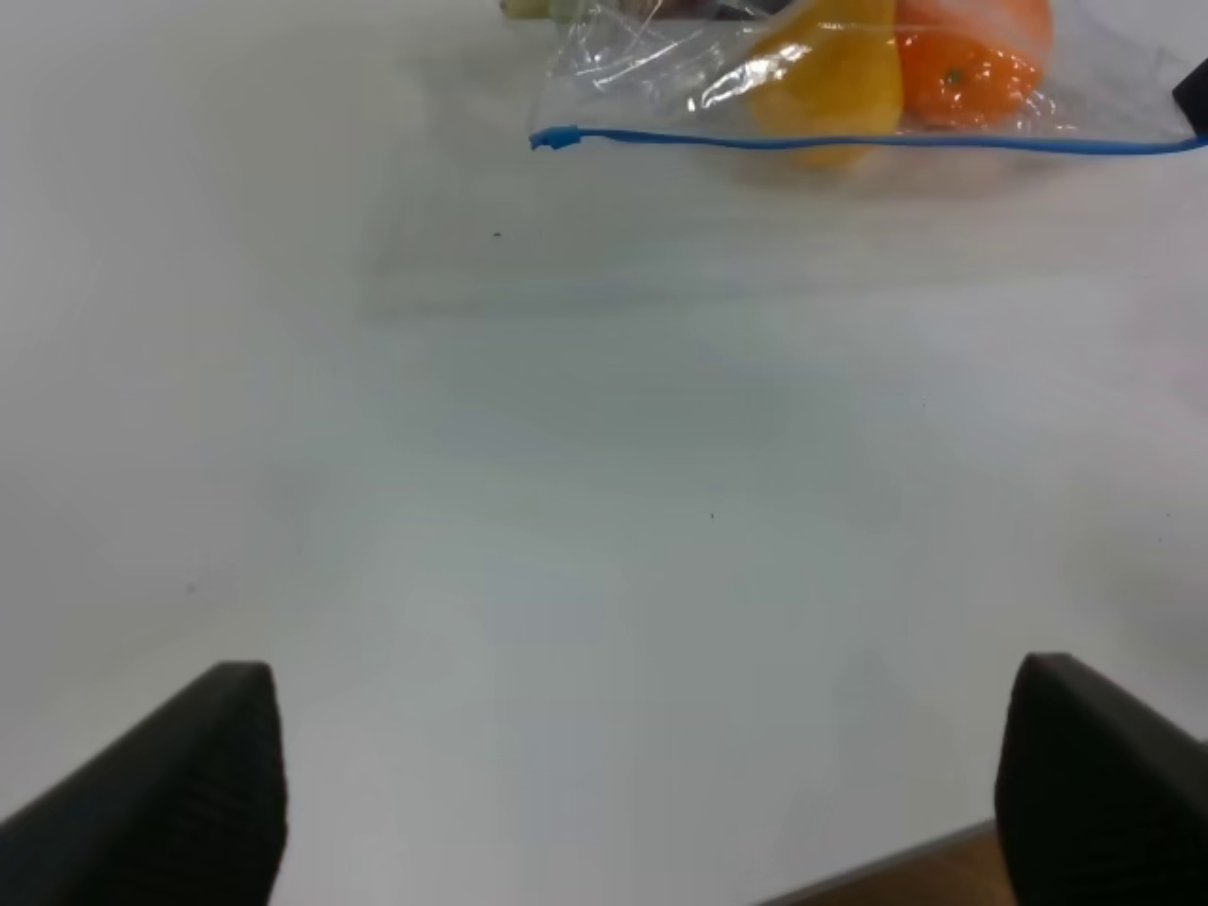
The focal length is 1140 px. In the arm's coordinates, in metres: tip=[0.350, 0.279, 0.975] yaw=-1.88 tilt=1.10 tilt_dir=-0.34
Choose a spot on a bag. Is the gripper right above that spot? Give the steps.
Bag: at (661, 74)
Where the gripper would land: below the picture
Error right in the picture ≈ 0.031 m
Error up in the picture ≈ 0.391 m
Picture right, in the arm's axes = (cos(yaw), sin(yaw)) = (cos(-1.88), sin(-1.88)) = (-0.304, -0.953)
Picture up, in the arm's axes = (-sin(yaw), cos(yaw)) = (0.953, -0.304)
Move = error right · picture right + error up · picture up = 0.031 · (-0.304, -0.953) + 0.391 · (0.953, -0.304) = (0.363, -0.148) m
Target = tip + move = (0.350, 0.279) + (0.363, -0.148) = (0.713, 0.131) m
Distance to move = √(0.363² + (-0.148)²) = 0.392 m
Lined up (within 0.02 m)? 0.392 ≥ 0.02, so no
